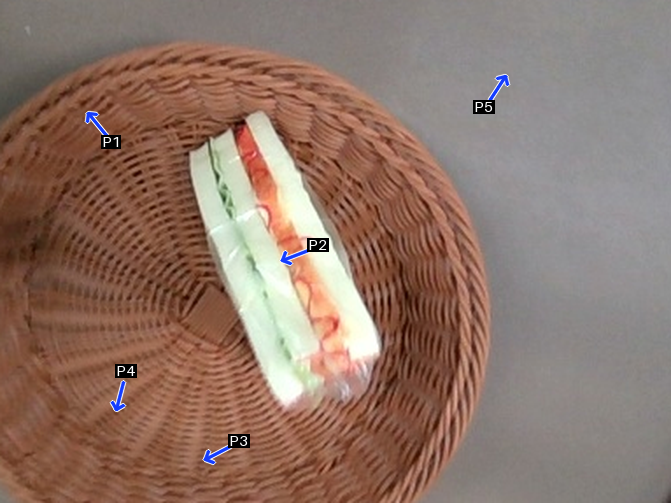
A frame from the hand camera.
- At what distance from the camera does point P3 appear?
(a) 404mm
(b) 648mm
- (a) 404mm
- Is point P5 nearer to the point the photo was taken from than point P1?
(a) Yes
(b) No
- (b) No
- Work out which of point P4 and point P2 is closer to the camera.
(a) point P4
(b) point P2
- (b) point P2
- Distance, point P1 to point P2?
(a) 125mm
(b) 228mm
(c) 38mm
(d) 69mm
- (a) 125mm
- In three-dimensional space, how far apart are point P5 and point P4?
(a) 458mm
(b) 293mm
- (b) 293mm
